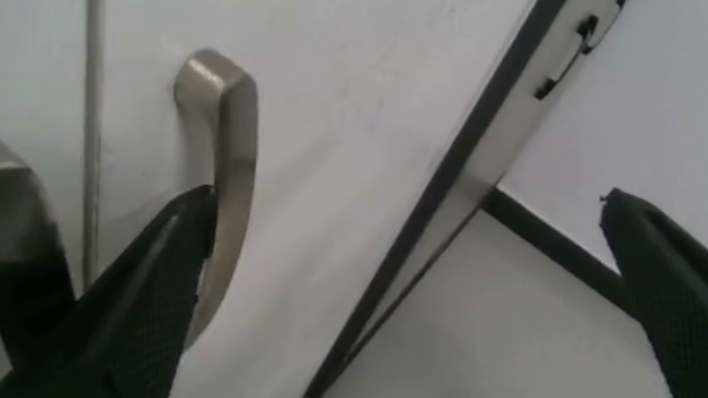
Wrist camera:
Input: Tell me the distance from the viewpoint to the spot at pixel (630, 75). (in metres) Round it.
Output: 1.12 metres
Input: How far is the spot at pixel (576, 105) away from the spot at pixel (538, 158) (metres)? Round it.
Output: 0.15 metres
Input: quick q: the spot at pixel (538, 158) farther from cam than the spot at pixel (678, 29)?
Output: yes
Input: Check whether the distance from the camera to the spot at pixel (589, 102) is below 0.5 metres.
Output: no
Input: How much distance separates the camera from the spot at pixel (556, 244) (metres)? Round it.
Output: 1.23 metres
